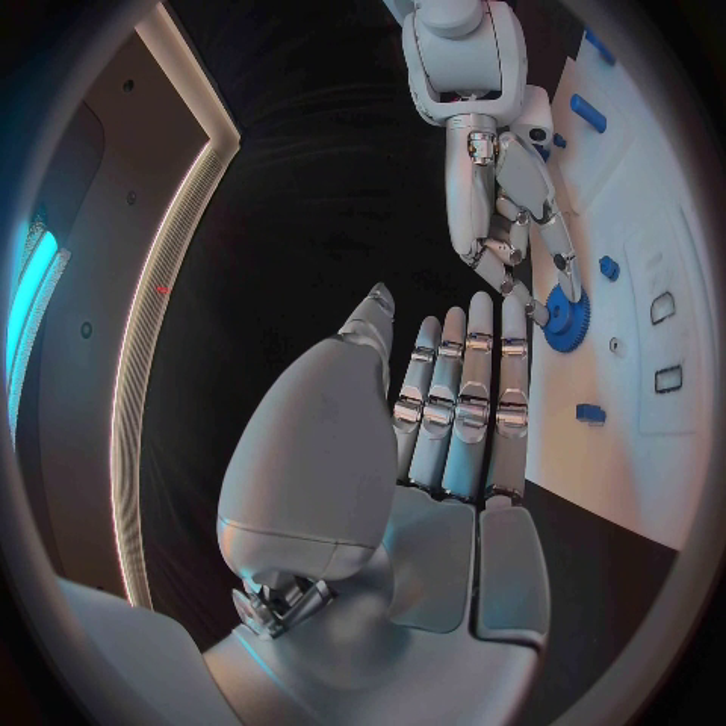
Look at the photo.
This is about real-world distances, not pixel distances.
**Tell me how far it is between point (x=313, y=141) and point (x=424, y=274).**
100.8 cm

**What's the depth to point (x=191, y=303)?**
86.3 cm

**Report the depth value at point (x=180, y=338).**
83.7 cm

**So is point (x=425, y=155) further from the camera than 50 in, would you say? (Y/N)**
N

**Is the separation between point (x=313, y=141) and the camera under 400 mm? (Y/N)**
N

